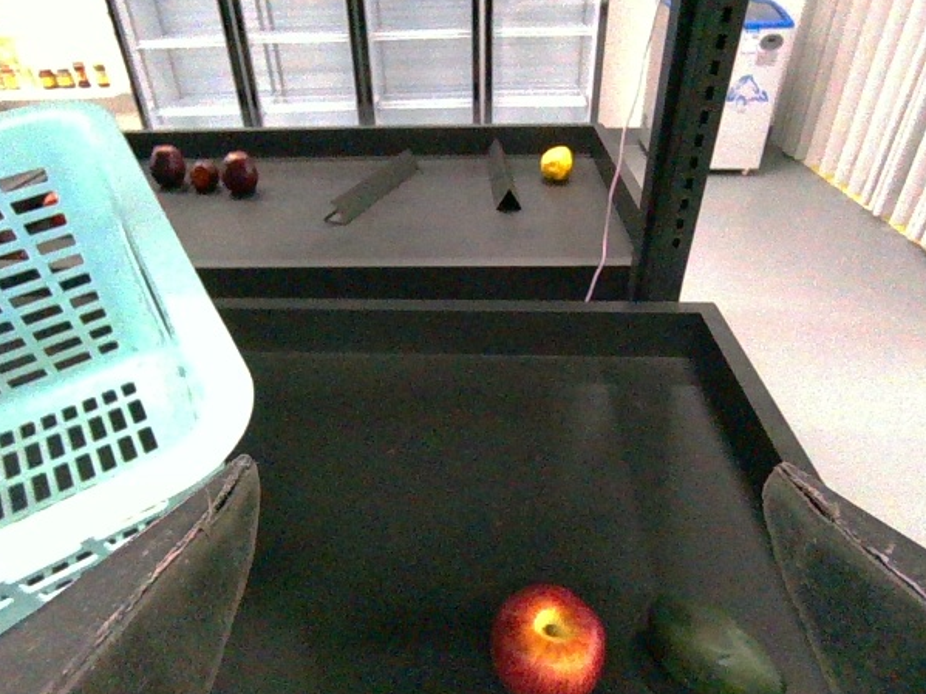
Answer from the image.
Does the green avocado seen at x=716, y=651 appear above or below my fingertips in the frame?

below

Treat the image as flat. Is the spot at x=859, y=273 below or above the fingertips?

above

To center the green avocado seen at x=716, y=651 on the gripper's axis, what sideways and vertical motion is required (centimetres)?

17.2 cm to the right and 33.4 cm down

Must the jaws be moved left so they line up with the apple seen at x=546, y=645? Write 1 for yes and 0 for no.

0

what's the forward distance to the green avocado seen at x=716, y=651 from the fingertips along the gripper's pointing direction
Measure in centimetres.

18.9 cm

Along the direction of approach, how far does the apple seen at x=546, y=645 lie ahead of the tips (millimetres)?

187 mm

